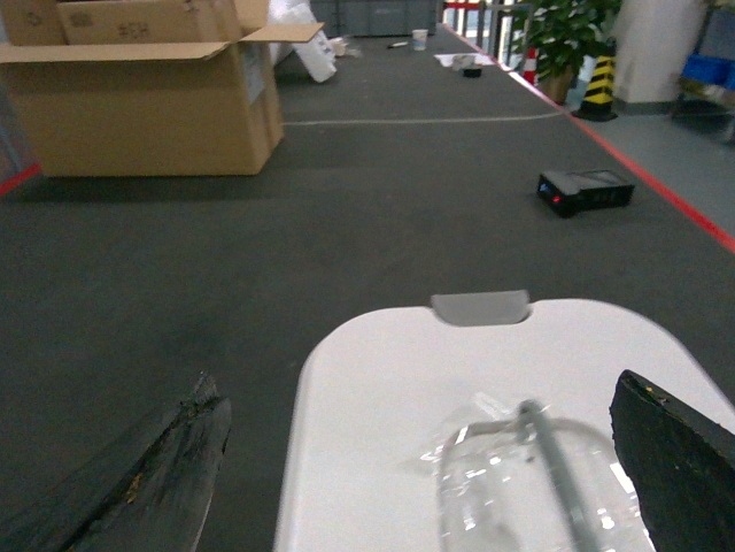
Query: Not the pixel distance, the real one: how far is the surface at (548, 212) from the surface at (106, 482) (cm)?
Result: 81.8
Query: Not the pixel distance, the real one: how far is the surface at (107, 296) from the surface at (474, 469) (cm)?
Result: 58.2
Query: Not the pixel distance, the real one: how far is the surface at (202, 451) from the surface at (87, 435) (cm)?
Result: 43.8
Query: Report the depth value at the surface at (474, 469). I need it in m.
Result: 0.224
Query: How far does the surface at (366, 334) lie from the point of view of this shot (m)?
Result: 0.300
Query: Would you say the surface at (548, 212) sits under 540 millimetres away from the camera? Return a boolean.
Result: false
